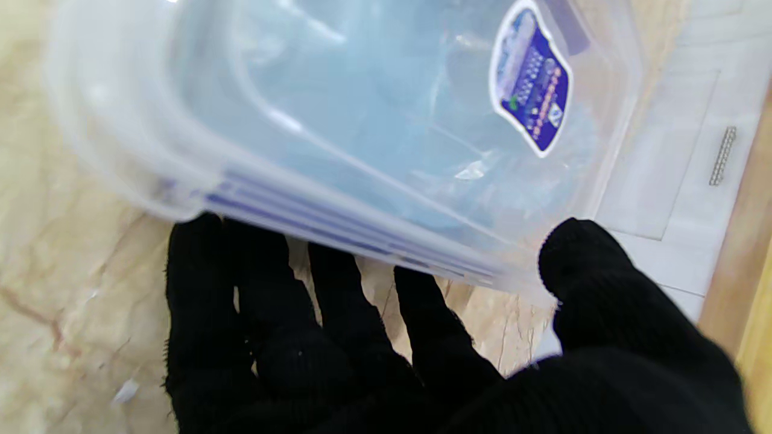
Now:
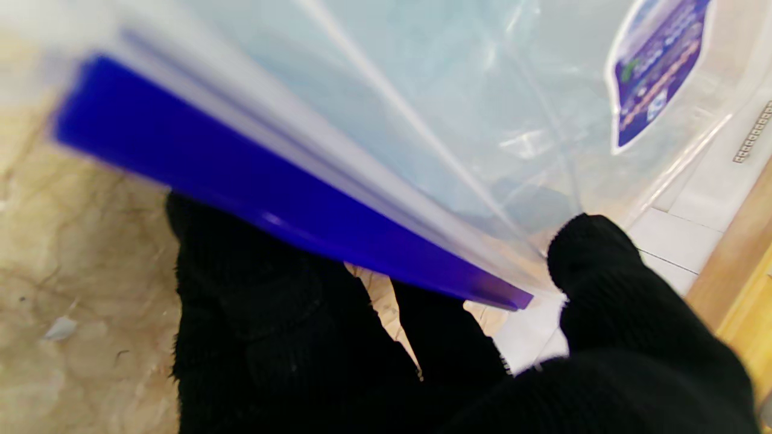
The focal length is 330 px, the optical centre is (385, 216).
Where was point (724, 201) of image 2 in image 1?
[711, 223]
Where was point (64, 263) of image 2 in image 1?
[133, 334]
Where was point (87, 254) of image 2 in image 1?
[150, 325]
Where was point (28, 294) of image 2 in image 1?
[106, 362]
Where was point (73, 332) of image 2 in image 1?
[135, 394]
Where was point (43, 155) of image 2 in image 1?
[126, 252]
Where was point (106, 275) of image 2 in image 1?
[163, 342]
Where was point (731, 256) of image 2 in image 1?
[732, 274]
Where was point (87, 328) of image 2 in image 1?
[145, 389]
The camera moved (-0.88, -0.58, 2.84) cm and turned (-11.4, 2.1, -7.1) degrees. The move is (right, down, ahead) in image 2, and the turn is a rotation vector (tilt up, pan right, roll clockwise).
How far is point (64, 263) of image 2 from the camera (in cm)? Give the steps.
Match in image 1: (133, 334)
Lens distortion: small
Corrected for the turn = (133, 334) rotated by (11.4, -2.1, 7.1) degrees = (116, 235)
Parallax in x = 116 - 64 = 52 px
Pixels from centre = 116 - 385 = -269 px
Depth = (focal length · move right - pixels from centre · move ahead) / parallax = (330 · (-0.88) - (-269) · 2.84) / 52 = (-290.4 - (-763.96)) / 52 = 473.56 / 52 = 9.1 cm
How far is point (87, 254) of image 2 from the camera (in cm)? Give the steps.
Match in image 1: (150, 325)
Lens distortion: small
Corrected for the turn = (150, 325) rotated by (11.4, -2.1, 7.1) degrees = (133, 228)
Parallax in x = 133 - 87 = 46 px
Pixels from centre = 133 - 385 = -252 px
Depth = (focal length · move right - pixels from centre · move ahead) / parallax = (330 · (-0.88) - (-252) · 2.84) / 46 = (-290.4 - (-715.68)) / 46 = 425.28 / 46 = 9.2 cm
